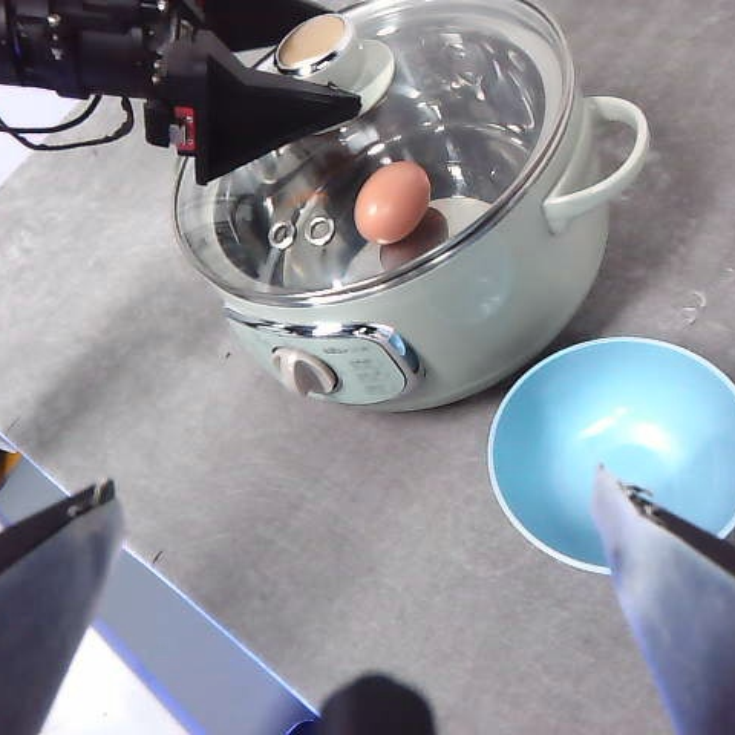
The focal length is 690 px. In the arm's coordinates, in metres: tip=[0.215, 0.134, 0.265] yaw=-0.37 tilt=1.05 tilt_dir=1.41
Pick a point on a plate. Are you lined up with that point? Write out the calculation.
Plate: at (623, 450)
Going straight down, the gripper lands at: (543, 726)
Error right in the picture ≈ 0.064 m
Error up in the picture ≈ 0.125 m
Picture right, in the arm's axes = (cos(yaw), sin(yaw)) = (cos(-0.37), sin(-0.37)) = (0.932, -0.362)
Picture up, in the arm's axes = (-sin(yaw), cos(yaw)) = (0.362, 0.932)
Move = error right × picture right + error up × picture up = 0.064 × (0.932, -0.362) + 0.125 × (0.362, 0.932) = (0.105, 0.093) m
Target = tip + move = (0.215, 0.134) + (0.105, 0.093) = (0.320, 0.227) m
Length of the move = √(0.105² + 0.093²) = 0.140 m
Lined up (within 0.02 m)? 0.140 ≥ 0.02, so no
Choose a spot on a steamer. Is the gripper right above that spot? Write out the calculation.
Steamer: at (475, 305)
Going straight down, the gripper lands at: (543, 726)
Error right in the picture ≈ 0.006 m, after correcting for the viewing angle (in raw pixels, the point is left of the landing spot)
Error up in the picture ≈ 0.172 m
Picture right, in the arm's axes = (cos(yaw), sin(yaw)) = (cos(-0.37), sin(-0.37)) = (0.932, -0.362)
Picture up, in the arm's axes = (-sin(yaw), cos(yaw)) = (0.362, 0.932)
Move = error right × picture right + error up × picture up = 0.006 × (0.932, -0.362) + 0.172 × (0.362, 0.932) = (0.068, 0.158) m
Target = tip + move = (0.215, 0.134) + (0.068, 0.158) = (0.283, 0.292) m
Length of the move = √(0.068² + 0.158²) = 0.172 m
Lined up (within 0.02 m)? 0.172 ≥ 0.02, so no
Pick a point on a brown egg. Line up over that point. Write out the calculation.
Brown egg: at (394, 202)
Going straight down, the gripper lands at: (543, 726)
Error right in the picture ≈ -0.037 m
Error up in the picture ≈ 0.275 m
Picture right, in the arm's axes = (cos(yaw), sin(yaw)) = (cos(-0.37), sin(-0.37)) = (0.932, -0.362)
Picture up, in the arm's axes = (-sin(yaw), cos(yaw)) = (0.362, 0.932)
Move = error right × picture right + error up × picture up = -0.037 × (0.932, -0.362) + 0.275 × (0.362, 0.932) = (0.065, 0.270) m
Target = tip + move = (0.215, 0.134) + (0.065, 0.270) = (0.280, 0.404) m
Length of the move = √(0.065² + 0.270²) = 0.278 m
Lined up before moving (within 0.02 m)? 0.278 ≥ 0.02, so no
